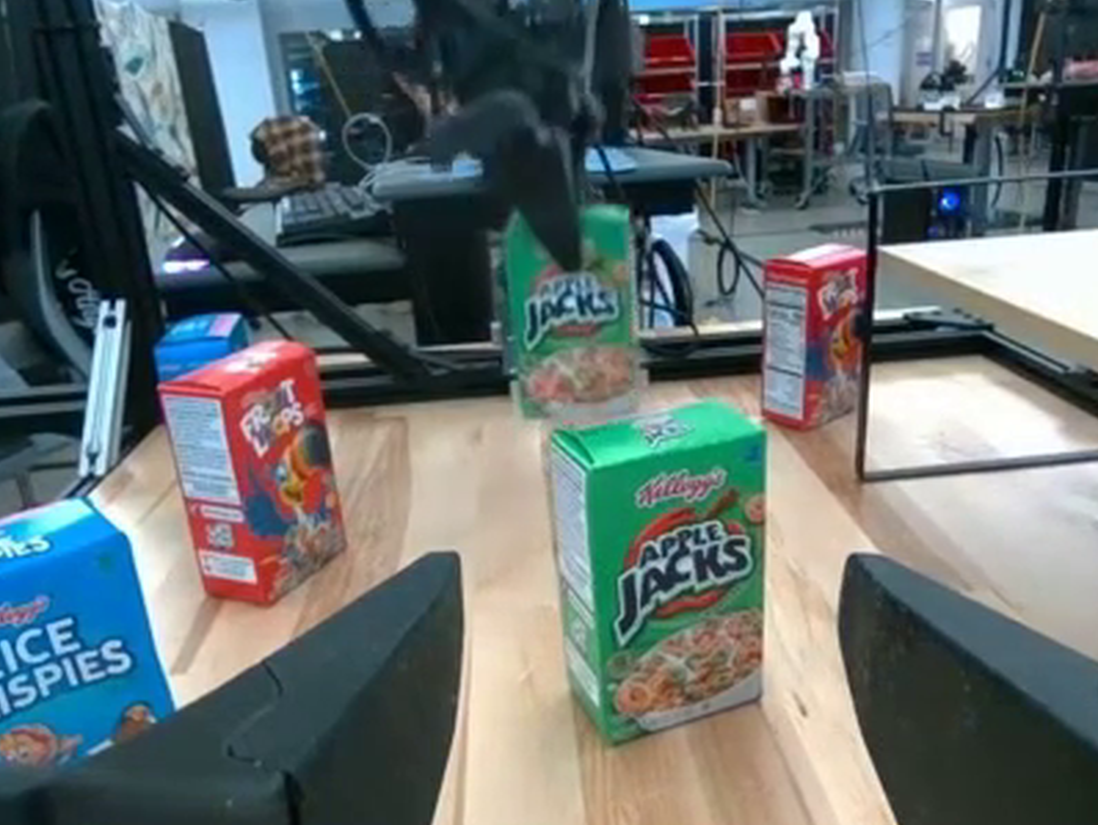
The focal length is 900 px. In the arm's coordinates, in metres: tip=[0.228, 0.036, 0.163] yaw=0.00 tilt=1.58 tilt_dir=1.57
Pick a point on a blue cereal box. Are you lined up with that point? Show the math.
Blue cereal box: pixel (6, 658)
Spot straight below the gripper: below the picture
Gap right in the picture: about -0.189 m
Gap up in the picture: about 0.133 m
Picture right, in the arm's axes = (cos(yaw), sin(yaw)) = (cos(0.00), sin(0.00)) = (1.000, 0.000)
Picture up, in the arm's axes = (-sin(yaw), cos(yaw)) = (0.000, 1.000)
Move = gap right * picture right + gap up * picture up = -0.189 * (1.000, 0.000) + 0.133 * (0.000, 1.000) = (-0.189, 0.133) m
New position = tip + move = (0.228, 0.036) + (-0.189, 0.133) = (0.039, 0.169) m
Distance to move = sqrt((-0.189)^2 + 0.133^2) = 0.231 m
Lined up (within 0.02 m)? 0.231 >= 0.02, so no
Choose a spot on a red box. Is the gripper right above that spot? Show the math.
Red box: pixel (246, 431)
Spot straight below the gripper: below the picture
Gap right in the picture: about -0.179 m
Gap up in the picture: about 0.319 m
Picture right, in the arm's axes = (cos(yaw), sin(yaw)) = (cos(0.00), sin(0.00)) = (1.000, 0.000)
Picture up, in the arm's axes = (-sin(yaw), cos(yaw)) = (0.000, 1.000)
Move = gap right * picture right + gap up * picture up = -0.179 * (1.000, 0.000) + 0.319 * (0.000, 1.000) = (-0.179, 0.319) m
New position = tip + move = (0.228, 0.036) + (-0.179, 0.319) = (0.049, 0.355) m
Distance to move = sqrt((-0.179)^2 + 0.319^2) = 0.366 m
Lined up (within 0.02 m)? 0.366 >= 0.02, so no
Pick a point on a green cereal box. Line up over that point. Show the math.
Green cereal box: pixel (657, 475)
Spot straight below the gripper: below the picture
Gap right in the picture: about 0.014 m
Gap up in the picture: about 0.198 m
Picture right, in the arm's axes = (cos(yaw), sin(yaw)) = (cos(0.00), sin(0.00)) = (1.000, 0.000)
Picture up, in the arm's axes = (-sin(yaw), cos(yaw)) = (0.000, 1.000)
Move = gap right * picture right + gap up * picture up = 0.014 * (1.000, 0.000) + 0.198 * (0.000, 1.000) = (0.014, 0.198) m
New position = tip + move = (0.228, 0.036) + (0.014, 0.198) = (0.242, 0.234) m
Distance to move = sqrt(0.014^2 + 0.198^2) = 0.198 m
Lined up already (within 0.02 m)? 0.198 >= 0.02, so no
